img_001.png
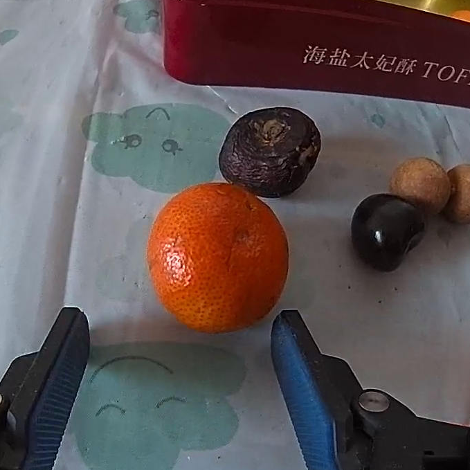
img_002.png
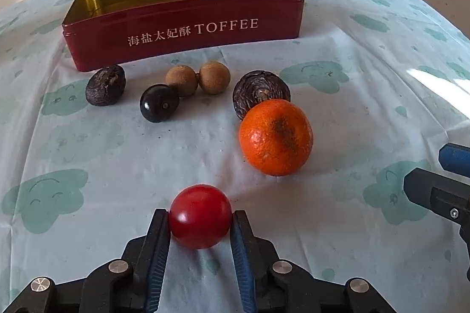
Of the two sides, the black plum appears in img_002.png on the left.
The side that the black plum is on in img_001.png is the right.
